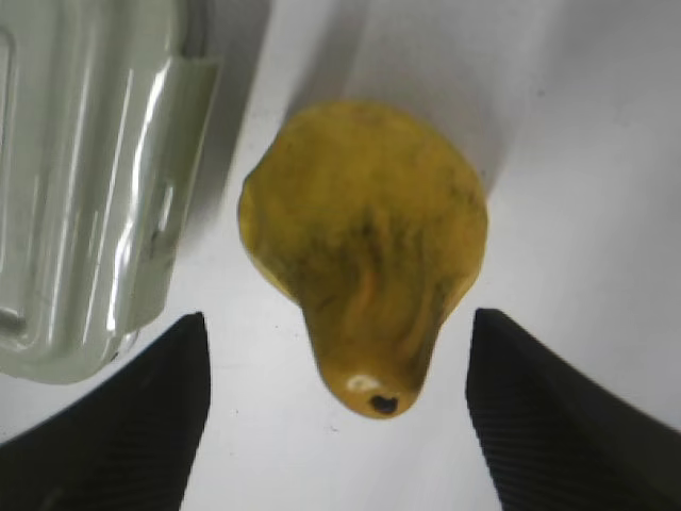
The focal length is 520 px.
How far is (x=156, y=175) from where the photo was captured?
14.4 cm

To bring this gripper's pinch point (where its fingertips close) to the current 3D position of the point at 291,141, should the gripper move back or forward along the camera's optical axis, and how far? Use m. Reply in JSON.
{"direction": "forward", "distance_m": 0.035}

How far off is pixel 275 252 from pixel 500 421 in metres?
0.078

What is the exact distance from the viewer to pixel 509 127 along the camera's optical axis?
0.185 meters

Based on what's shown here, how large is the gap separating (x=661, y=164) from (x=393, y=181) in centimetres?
10.5

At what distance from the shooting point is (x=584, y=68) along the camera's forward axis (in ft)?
0.576

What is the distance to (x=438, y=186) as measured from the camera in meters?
0.152

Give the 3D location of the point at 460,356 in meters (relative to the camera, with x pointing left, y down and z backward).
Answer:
(-0.050, 0.051, -0.225)

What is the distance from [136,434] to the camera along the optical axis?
80 mm

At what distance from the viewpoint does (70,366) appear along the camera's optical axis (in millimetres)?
166

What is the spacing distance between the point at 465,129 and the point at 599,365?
115mm

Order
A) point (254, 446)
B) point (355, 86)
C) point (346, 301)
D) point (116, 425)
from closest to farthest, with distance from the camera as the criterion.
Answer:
point (116, 425) → point (346, 301) → point (355, 86) → point (254, 446)

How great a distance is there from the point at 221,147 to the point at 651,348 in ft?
0.619

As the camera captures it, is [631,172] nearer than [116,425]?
No

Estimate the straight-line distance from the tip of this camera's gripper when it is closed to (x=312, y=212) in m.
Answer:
0.041

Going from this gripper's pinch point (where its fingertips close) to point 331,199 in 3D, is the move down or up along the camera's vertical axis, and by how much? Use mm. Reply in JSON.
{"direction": "up", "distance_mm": 36}

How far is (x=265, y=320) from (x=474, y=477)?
0.125 m

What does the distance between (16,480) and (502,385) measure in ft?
0.257

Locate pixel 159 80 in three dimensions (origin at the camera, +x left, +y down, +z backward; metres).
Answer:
(0.047, -0.040, -0.134)

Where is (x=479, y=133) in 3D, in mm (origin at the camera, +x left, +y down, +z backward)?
(-49, -37, -187)

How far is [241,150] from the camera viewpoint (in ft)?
0.655

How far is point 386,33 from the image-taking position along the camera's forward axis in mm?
178

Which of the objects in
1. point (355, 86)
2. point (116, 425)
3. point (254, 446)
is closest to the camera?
point (116, 425)

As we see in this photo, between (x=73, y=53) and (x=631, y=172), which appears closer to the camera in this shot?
(x=73, y=53)

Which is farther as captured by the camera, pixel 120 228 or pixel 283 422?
pixel 283 422

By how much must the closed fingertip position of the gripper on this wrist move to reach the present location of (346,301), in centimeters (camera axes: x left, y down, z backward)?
(-0.2, -0.9, -1.1)

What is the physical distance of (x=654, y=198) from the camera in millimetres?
189
